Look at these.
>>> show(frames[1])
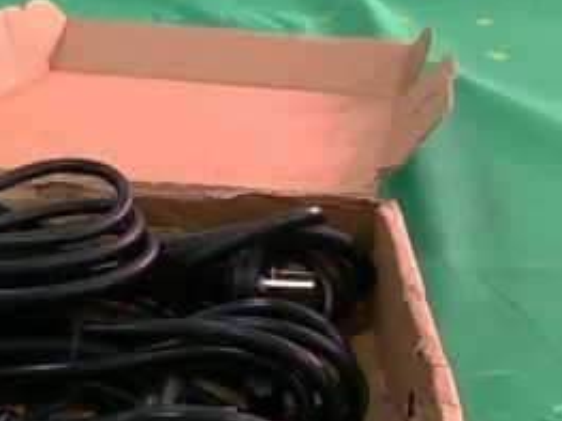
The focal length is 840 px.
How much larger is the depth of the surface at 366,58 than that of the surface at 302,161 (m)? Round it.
approximately 0.07 m

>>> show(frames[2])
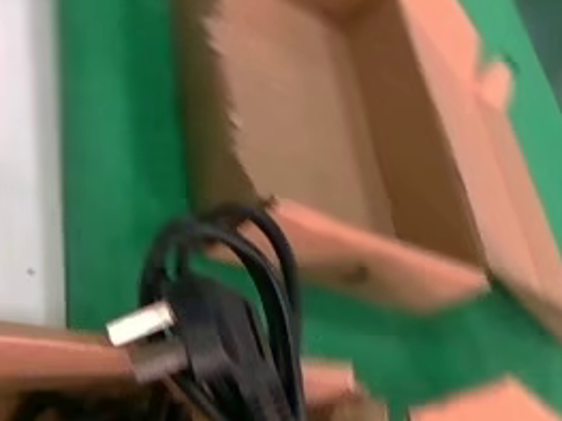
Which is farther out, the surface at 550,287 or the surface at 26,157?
the surface at 550,287

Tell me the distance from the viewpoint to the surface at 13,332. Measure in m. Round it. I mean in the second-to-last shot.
approximately 0.31 m

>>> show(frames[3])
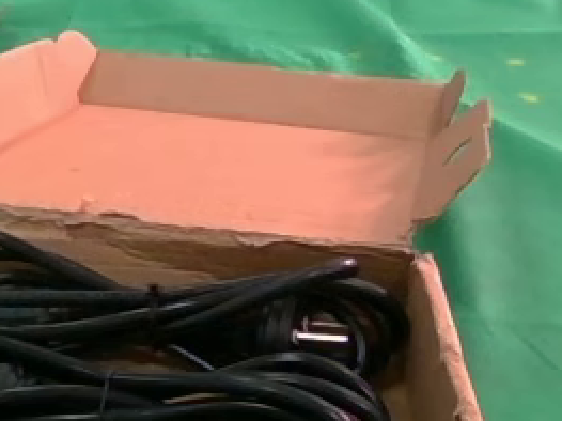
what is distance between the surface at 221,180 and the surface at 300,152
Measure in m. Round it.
approximately 0.05 m

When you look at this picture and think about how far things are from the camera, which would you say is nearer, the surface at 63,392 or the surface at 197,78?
the surface at 63,392

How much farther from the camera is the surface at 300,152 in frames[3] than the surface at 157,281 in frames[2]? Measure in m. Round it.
0.19 m

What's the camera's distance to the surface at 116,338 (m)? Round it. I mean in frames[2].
approximately 0.28 m

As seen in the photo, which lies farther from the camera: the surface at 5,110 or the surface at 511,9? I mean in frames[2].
the surface at 511,9

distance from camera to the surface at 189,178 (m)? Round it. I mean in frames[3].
approximately 0.45 m

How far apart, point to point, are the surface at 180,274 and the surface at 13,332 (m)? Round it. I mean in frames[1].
approximately 0.07 m

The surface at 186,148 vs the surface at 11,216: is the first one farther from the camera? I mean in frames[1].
yes

